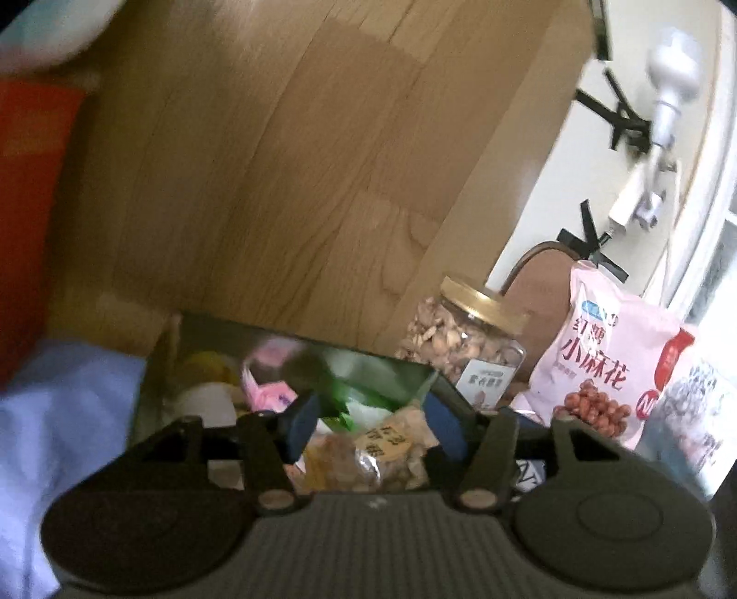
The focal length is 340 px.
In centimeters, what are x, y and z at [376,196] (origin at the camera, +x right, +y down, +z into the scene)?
(-0.1, -10.3, 28.3)

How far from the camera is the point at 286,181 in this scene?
253mm

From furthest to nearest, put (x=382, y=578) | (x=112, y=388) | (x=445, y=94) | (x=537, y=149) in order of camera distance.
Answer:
(x=537, y=149)
(x=445, y=94)
(x=112, y=388)
(x=382, y=578)

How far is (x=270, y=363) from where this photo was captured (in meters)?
0.223

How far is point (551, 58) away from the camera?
0.251 meters

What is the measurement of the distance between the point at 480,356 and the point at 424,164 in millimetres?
173

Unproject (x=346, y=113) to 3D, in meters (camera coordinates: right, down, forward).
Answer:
(-0.024, -0.161, 0.238)

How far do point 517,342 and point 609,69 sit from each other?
1.250ft

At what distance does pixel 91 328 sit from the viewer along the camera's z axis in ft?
0.722

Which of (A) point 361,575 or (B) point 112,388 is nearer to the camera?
(A) point 361,575

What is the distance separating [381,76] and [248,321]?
243 millimetres

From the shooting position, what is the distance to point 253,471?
69 mm

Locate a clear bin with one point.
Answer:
(295,341)

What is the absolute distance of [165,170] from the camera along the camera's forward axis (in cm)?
21.2

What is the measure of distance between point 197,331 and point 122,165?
155 mm

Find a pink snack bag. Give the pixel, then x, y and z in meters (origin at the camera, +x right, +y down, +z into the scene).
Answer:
(599,364), at (0.268, 0.058, 0.349)

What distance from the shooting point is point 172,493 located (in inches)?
2.17

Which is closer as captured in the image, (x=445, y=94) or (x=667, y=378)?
(x=445, y=94)

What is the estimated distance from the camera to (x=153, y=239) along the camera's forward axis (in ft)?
0.763
